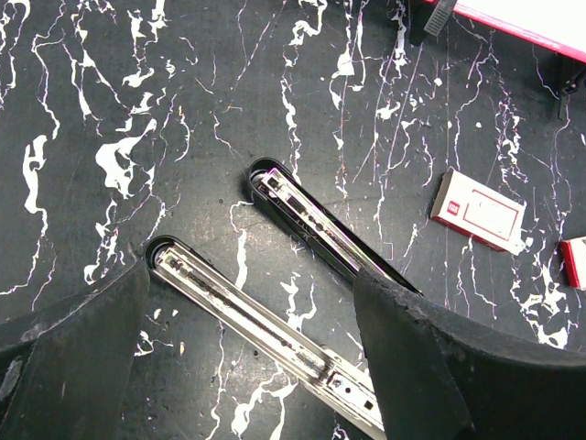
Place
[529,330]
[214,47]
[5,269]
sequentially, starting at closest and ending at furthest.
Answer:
[5,269] → [214,47] → [529,330]

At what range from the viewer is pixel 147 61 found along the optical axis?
273 mm

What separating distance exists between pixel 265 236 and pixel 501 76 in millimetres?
246

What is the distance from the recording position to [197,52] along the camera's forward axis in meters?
0.284

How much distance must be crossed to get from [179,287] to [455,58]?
28.7 centimetres

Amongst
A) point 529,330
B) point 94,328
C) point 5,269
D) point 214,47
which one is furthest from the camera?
point 529,330

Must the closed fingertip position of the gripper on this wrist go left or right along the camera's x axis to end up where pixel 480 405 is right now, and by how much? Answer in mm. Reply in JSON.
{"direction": "right", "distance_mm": 48}

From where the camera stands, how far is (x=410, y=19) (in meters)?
0.334

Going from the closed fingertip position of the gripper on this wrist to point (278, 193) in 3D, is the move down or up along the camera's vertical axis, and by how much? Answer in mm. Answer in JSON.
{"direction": "up", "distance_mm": 36}

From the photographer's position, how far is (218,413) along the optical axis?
263mm

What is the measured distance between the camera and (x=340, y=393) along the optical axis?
0.261m

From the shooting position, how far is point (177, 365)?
25.9 centimetres

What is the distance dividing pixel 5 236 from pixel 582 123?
0.466 meters

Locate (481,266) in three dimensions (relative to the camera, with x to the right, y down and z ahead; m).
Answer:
(0.148, 0.037, 0.328)

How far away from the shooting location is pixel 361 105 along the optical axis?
31.4 centimetres

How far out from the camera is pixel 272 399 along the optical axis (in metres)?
0.274

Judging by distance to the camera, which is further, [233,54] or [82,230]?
[233,54]

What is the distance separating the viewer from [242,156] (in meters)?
0.285

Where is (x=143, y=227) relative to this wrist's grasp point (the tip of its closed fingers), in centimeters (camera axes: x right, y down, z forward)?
(-8.5, -1.4, 11.3)

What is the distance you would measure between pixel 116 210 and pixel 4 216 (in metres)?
0.071

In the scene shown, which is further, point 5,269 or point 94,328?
point 5,269

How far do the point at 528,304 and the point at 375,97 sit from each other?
20.7 centimetres

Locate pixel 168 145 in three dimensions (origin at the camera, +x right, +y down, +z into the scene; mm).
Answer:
(-87, -52, 272)

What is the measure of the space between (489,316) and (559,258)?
8.3 centimetres

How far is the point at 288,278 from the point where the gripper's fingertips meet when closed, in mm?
140

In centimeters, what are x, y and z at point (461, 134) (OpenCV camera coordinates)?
(13.6, -6.9, 33.5)
